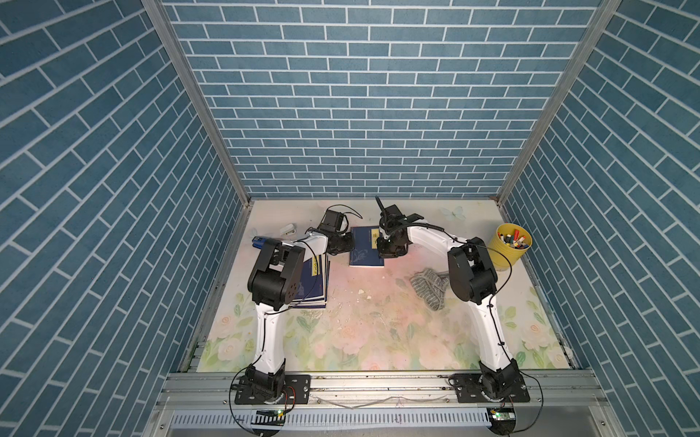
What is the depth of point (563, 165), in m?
0.892
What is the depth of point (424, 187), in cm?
123.5
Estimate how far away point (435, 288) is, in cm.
91.4
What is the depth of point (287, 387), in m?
0.748
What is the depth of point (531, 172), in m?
1.066
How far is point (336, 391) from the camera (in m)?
0.765
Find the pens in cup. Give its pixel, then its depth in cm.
(514, 241), 95.9 cm
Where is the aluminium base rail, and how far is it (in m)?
(200, 392), 0.764 m
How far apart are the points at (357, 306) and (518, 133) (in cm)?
88.2
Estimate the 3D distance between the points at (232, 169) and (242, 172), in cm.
4.9
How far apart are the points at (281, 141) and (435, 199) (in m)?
0.739
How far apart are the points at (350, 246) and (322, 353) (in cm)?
34.9
